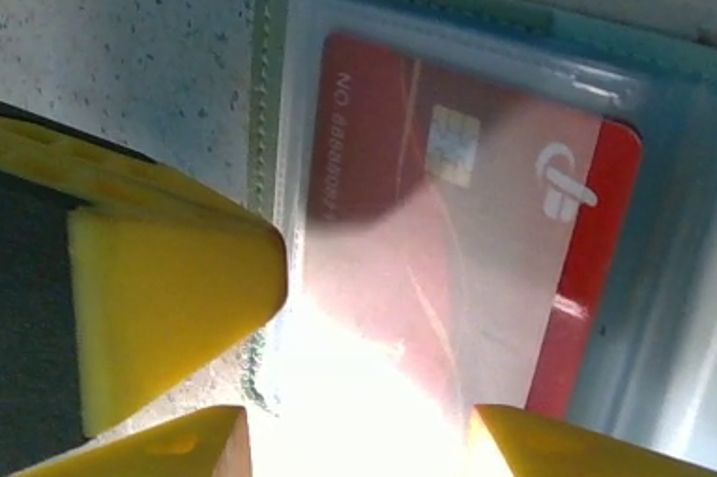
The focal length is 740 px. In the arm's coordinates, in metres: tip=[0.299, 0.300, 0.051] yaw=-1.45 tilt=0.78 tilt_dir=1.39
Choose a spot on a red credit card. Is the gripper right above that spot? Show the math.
Red credit card: at (467, 210)
Going straight down, the gripper lands at: (490, 356)
Error right in the image ≈ -0.004 m
Error up in the image ≈ 0.024 m
Image right, in the arm's axes = (cos(yaw), sin(yaw)) = (cos(-1.45), sin(-1.45)) = (0.121, -0.993)
Image up, in the arm's axes = (-sin(yaw), cos(yaw)) = (0.993, 0.121)
Move = error right × image right + error up × image up = -0.004 × (0.121, -0.993) + 0.024 × (0.993, 0.121) = (0.023, 0.007) m
Goal = tip + move = (0.299, 0.300) + (0.023, 0.007) = (0.322, 0.307) m
Distance to move = √(0.023² + 0.007²) = 0.024 m
Lined up (within 0.02 m)? 0.024 ≥ 0.02, so no
